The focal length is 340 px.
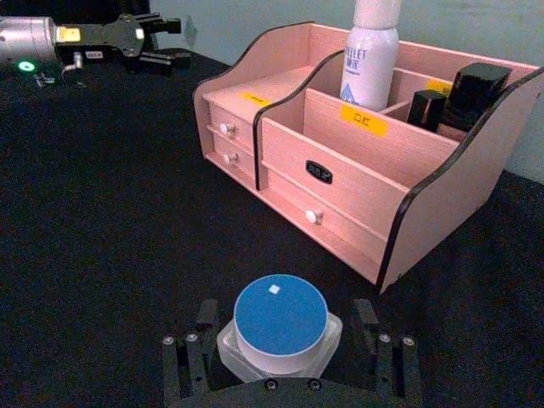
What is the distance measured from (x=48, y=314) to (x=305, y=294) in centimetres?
20.5

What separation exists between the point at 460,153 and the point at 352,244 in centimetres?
11.2

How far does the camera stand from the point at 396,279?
27.0 centimetres

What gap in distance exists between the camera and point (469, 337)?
0.762 ft

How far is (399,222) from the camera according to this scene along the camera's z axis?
0.709 ft

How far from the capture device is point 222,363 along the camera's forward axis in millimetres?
225

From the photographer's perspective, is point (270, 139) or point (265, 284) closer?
point (265, 284)

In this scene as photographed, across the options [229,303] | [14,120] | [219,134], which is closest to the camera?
[229,303]

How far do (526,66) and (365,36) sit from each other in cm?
13.9

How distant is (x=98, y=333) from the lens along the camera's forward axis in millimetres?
244

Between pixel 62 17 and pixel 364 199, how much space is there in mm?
964

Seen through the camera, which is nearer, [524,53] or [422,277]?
[422,277]

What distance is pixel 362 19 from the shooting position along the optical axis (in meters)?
0.267

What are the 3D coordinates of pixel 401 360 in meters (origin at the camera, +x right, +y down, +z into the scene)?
(0.051, 0.060, 0.128)

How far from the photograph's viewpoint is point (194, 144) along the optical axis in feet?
1.535

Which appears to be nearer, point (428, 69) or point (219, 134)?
point (428, 69)

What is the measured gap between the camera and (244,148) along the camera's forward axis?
363 mm

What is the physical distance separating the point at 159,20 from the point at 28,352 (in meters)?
0.405

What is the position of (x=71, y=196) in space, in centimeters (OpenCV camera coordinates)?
(-22.4, -0.8, 37.7)

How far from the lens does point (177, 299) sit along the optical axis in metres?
0.265

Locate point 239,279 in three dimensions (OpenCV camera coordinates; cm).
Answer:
(-2.6, 6.3, 28.0)

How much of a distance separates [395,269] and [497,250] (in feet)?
0.368

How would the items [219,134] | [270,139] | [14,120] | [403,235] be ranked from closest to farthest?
[403,235], [270,139], [219,134], [14,120]
